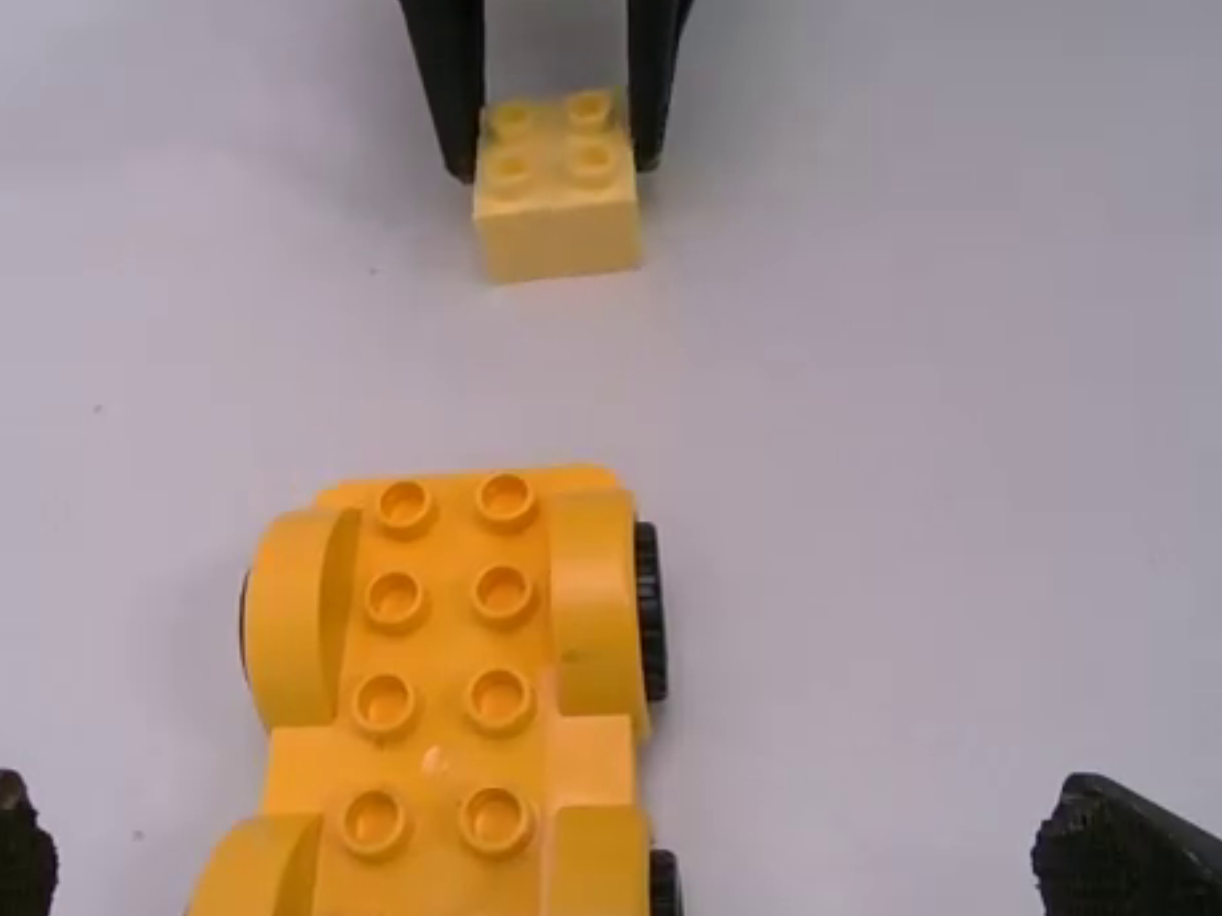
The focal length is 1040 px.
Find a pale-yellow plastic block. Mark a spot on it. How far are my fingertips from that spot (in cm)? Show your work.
Where the fingertips would meet: pixel (536, 834), depth ≈ 9.5 cm
Pale-yellow plastic block: pixel (552, 182), depth ≈ 20.3 cm
Forward = object depth - fingertip depth = 20.3 - 9.5 = 10.8 cm
Right of the fingertips ≈ 0.4 cm
Down from the fingertips ≈ -8.8 cm
Distance = √(forward² + right² + down²) = √(10.8² + 0.4² + (-8.8)²) = 13.9 cm
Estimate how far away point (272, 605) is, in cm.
14.5
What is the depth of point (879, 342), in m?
0.195
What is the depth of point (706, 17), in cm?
26.2
